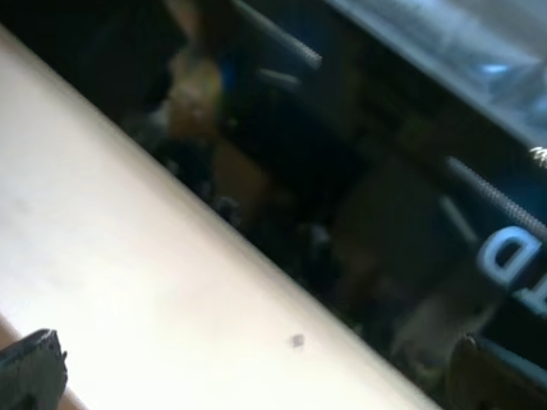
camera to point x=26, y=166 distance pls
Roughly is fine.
74 cm

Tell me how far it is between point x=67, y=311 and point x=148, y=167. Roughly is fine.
29 cm

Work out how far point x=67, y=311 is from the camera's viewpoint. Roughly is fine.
70 cm

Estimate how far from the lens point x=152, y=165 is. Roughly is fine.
72 cm

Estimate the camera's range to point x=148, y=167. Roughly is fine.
71 cm

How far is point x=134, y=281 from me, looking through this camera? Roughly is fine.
70 cm

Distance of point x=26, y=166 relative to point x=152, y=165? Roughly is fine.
25 cm

